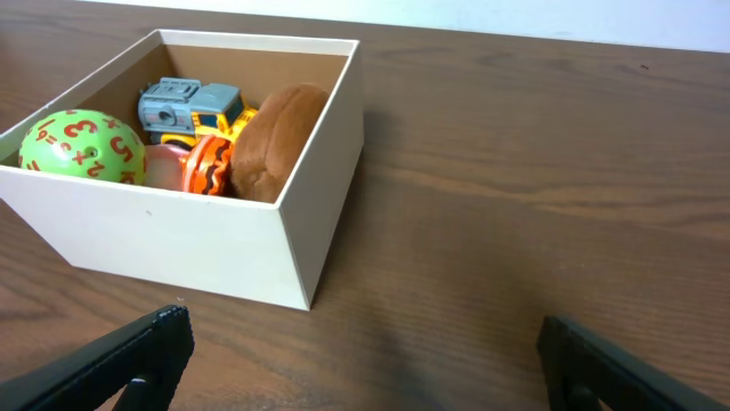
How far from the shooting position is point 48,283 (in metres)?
0.269

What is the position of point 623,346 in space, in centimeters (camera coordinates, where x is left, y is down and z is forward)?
(-16.0, 8.7, 22.4)

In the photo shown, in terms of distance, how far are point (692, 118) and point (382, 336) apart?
0.405 meters

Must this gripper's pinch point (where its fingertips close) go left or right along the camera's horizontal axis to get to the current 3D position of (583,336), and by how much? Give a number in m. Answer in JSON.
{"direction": "right", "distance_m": 0.049}

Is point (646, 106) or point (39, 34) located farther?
point (39, 34)

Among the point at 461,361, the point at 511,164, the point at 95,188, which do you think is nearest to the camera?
the point at 95,188

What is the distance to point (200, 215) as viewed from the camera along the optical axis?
0.612 ft

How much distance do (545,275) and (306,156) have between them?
7.36 inches

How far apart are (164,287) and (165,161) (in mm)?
91

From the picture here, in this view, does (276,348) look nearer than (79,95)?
Yes

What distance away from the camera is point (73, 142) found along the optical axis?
21.4 centimetres

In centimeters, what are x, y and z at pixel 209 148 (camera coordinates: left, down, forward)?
(10.8, -3.9, 26.1)

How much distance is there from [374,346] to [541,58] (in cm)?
44.5

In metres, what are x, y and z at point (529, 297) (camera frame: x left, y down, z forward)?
(-0.114, 0.063, 0.249)

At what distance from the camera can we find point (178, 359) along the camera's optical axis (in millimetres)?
91

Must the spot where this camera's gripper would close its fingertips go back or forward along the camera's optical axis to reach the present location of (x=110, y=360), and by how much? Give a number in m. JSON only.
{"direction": "back", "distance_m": 0.027}

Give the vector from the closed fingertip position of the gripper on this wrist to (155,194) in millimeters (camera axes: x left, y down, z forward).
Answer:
(101, -39, 86)

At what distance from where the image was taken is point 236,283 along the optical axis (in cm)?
23.9

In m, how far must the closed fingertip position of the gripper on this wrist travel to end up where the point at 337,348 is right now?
0.146

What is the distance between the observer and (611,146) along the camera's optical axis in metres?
0.356

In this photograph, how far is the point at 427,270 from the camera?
26.7cm

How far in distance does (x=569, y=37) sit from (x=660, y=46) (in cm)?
11.7

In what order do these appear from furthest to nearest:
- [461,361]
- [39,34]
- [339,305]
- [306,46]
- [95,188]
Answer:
[39,34], [306,46], [339,305], [461,361], [95,188]

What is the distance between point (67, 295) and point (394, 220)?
0.245 m

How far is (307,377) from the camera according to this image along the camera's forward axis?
21.8cm

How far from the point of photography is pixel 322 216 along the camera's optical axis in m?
0.247

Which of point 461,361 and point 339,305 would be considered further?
point 339,305
